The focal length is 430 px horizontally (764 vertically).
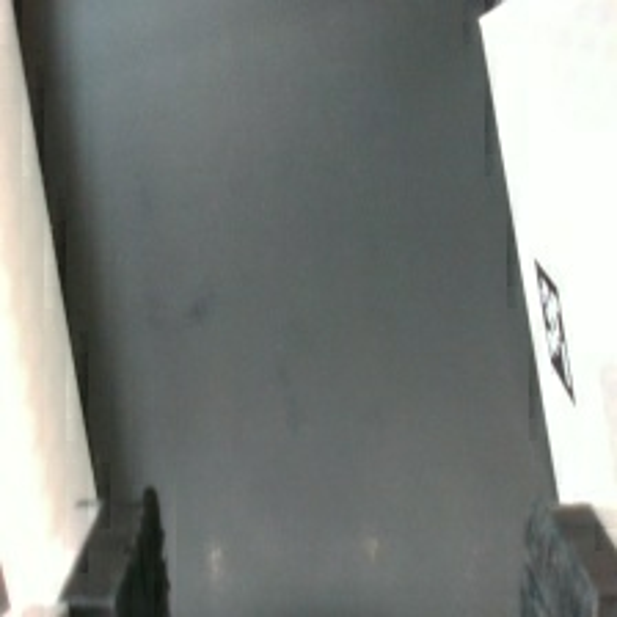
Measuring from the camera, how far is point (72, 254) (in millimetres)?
176

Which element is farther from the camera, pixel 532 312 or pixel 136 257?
pixel 136 257

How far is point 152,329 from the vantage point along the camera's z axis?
0.573ft

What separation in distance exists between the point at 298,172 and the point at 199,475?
8.3 cm

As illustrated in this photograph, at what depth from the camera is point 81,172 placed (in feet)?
0.556

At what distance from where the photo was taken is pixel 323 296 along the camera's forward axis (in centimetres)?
16.1

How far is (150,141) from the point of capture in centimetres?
16.3

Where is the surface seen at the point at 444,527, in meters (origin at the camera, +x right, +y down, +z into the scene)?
(0.051, 0.048, 0.167)

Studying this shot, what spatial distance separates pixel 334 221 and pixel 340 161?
0.040 ft

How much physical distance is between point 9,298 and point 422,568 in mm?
164

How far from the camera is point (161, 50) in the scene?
0.157 meters

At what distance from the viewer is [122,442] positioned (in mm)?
185

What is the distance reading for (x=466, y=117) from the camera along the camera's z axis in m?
0.143

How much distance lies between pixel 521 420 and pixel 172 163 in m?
0.138

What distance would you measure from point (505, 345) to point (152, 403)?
0.449 ft

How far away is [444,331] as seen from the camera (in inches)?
6.12

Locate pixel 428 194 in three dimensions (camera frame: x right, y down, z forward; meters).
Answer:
(0.039, -0.021, 0.149)

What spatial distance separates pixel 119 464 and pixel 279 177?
0.330ft

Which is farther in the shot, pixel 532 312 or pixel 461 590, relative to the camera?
pixel 461 590

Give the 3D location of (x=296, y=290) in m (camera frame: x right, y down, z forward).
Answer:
(-0.006, -0.003, 0.162)
